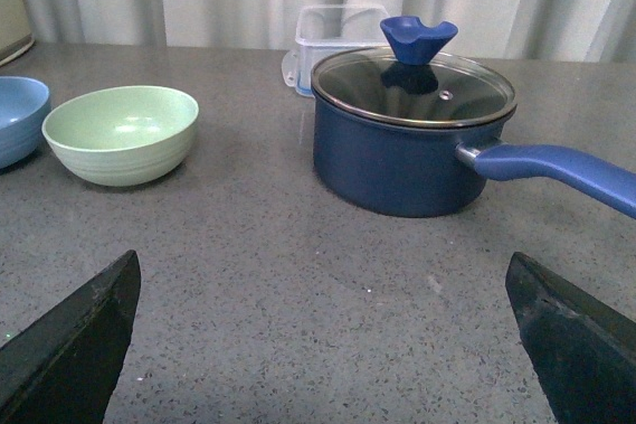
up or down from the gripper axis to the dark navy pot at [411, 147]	down
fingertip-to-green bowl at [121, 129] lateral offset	left by 0.171 metres
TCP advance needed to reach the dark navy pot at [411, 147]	0.213 metres
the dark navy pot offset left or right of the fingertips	right by 0.089 metres
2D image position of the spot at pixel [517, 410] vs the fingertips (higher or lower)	lower
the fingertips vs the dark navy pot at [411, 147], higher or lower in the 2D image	lower
